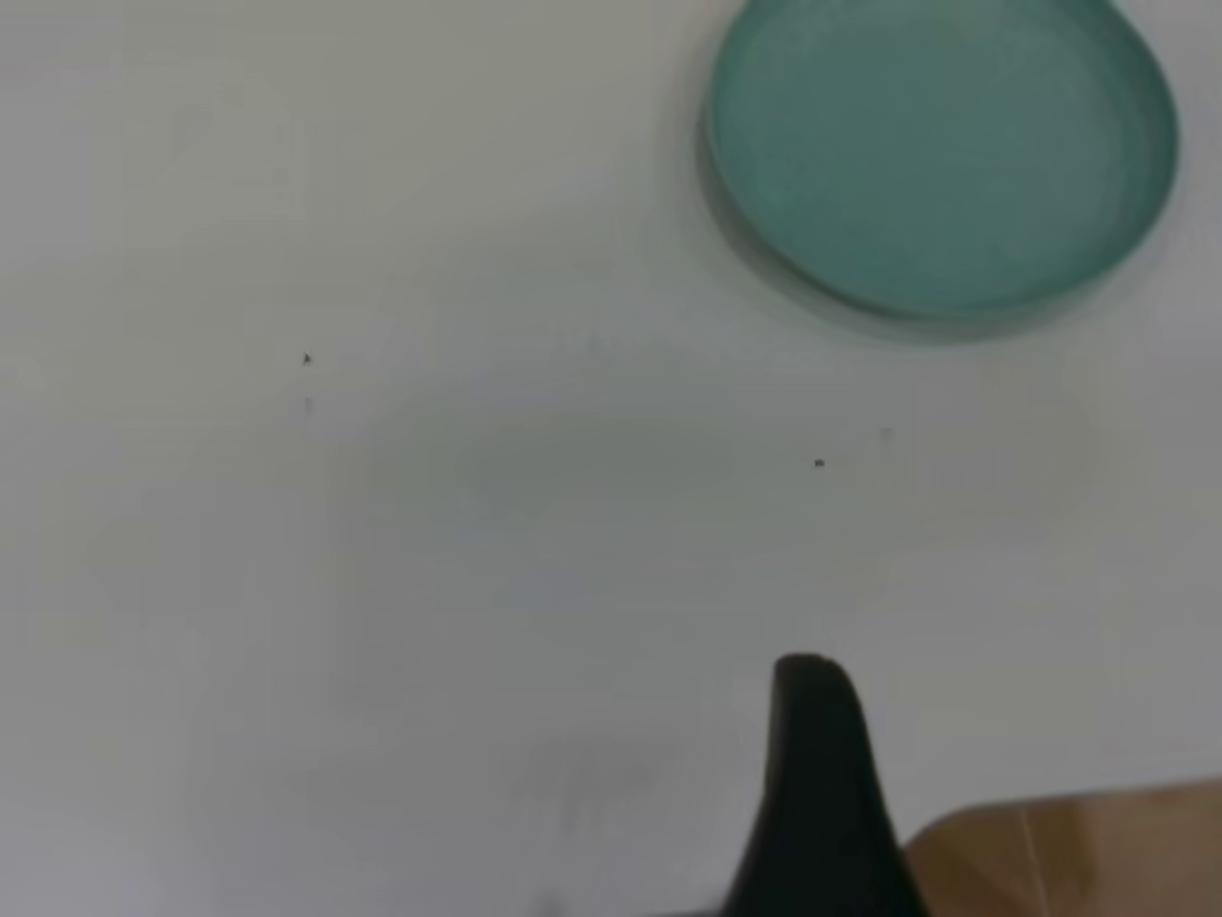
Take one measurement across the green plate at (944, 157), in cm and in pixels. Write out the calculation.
Physical size ≈ 19.3 cm
Edges: (715, 159), (1175, 159)
Size in the image = 1175 - 715 = 460 px
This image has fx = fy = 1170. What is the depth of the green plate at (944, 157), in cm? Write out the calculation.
Depth = focal length * physical size / size in the image = 1170 * 19.3 / 460 = 49.1 cm
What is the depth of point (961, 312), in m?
0.48
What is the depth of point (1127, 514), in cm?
45.7
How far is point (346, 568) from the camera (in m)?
0.45
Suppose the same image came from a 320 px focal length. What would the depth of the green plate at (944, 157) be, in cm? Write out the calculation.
Depth = focal length * physical size / size in the image = 320 * 19.3 / 460 = 13.4 cm
